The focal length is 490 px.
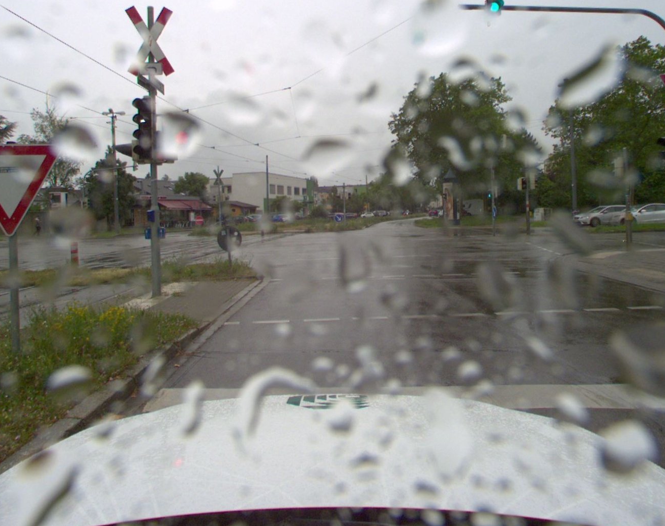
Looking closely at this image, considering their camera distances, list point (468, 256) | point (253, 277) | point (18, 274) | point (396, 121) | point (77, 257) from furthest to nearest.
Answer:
1. point (396, 121)
2. point (468, 256)
3. point (77, 257)
4. point (18, 274)
5. point (253, 277)

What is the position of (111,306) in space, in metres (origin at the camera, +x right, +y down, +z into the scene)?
(-2.52, 0.47, 5.61)

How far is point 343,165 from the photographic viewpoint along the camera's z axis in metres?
35.7

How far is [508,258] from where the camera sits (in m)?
14.7

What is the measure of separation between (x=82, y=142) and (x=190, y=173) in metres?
21.2

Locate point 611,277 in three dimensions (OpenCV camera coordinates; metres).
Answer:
(5.77, 0.27, 10.49)

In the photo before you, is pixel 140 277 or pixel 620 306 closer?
pixel 620 306

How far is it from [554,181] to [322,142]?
180ft

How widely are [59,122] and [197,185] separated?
23.4 meters

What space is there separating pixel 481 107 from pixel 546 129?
24.8ft

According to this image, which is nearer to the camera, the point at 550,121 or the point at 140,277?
the point at 140,277

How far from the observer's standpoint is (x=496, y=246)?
18.5 m

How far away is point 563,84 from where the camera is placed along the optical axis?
1002cm

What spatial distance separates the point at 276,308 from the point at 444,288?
3.37 m

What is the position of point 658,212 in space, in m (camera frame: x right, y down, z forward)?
(19.61, -3.08, 30.20)

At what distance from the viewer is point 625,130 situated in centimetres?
4026

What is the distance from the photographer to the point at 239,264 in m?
12.3

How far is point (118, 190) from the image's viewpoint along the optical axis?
4914 centimetres

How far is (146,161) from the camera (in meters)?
8.48

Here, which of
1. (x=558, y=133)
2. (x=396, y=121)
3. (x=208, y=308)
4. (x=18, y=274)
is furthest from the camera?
(x=396, y=121)

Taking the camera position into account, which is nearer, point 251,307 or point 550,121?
point 251,307

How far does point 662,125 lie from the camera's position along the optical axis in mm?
36346

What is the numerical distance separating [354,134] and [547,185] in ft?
172
